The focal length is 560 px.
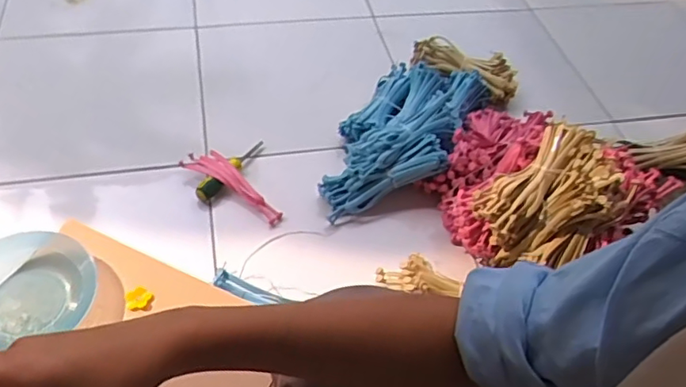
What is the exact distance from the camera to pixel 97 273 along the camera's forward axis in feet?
1.74

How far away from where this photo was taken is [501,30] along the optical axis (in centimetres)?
125.4

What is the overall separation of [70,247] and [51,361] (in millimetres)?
292

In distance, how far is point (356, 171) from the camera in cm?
87.7

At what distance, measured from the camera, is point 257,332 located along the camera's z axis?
325 millimetres

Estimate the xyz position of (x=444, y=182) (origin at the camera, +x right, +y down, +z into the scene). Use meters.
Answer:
(0.160, -0.018, 0.882)

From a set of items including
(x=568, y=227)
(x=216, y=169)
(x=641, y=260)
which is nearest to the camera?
(x=641, y=260)

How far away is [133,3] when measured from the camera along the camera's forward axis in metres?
1.36

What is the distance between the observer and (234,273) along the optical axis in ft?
2.68

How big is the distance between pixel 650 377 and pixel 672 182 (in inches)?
28.54

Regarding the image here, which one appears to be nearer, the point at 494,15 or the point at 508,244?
the point at 508,244

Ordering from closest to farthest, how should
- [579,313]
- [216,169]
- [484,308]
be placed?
[579,313] < [484,308] < [216,169]

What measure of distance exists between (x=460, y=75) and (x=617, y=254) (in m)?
0.79

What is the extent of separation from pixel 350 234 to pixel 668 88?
3.543 ft

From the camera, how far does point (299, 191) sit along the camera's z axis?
2.985 feet

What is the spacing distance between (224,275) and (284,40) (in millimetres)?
612

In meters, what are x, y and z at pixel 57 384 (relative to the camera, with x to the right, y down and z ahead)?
(-0.137, 0.092, 0.271)

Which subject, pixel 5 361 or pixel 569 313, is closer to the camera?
pixel 5 361

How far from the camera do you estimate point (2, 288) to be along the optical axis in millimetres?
519

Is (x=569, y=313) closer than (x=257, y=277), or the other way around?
(x=569, y=313)

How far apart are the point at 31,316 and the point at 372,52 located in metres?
0.89

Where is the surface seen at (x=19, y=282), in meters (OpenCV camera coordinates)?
(-0.300, 0.083, 0.522)

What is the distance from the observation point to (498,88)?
40.75 inches
